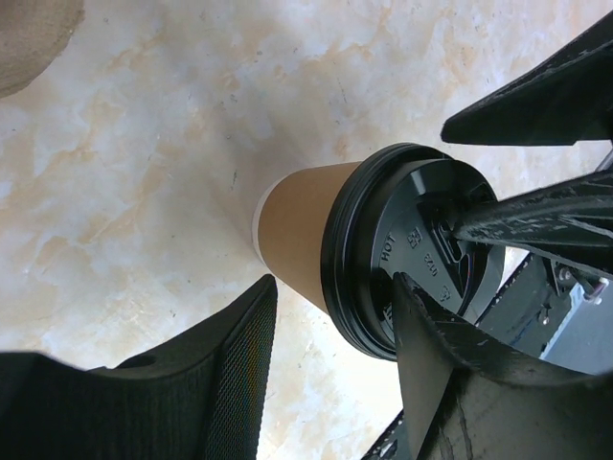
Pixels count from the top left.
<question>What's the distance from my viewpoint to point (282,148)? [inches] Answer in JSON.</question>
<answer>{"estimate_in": 9.1}</answer>
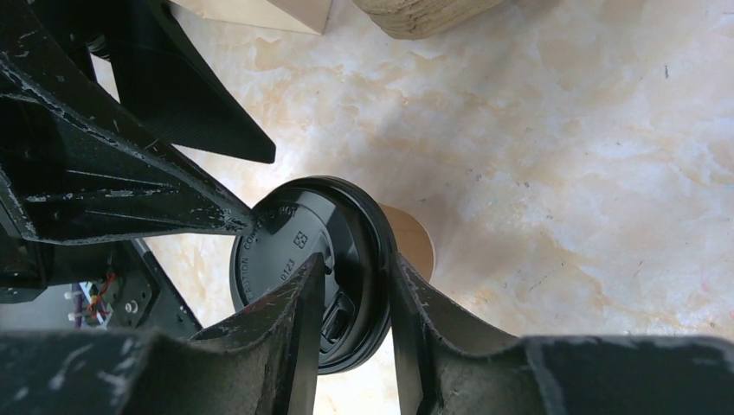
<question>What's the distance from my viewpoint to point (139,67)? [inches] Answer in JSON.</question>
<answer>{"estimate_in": 6.5}</answer>
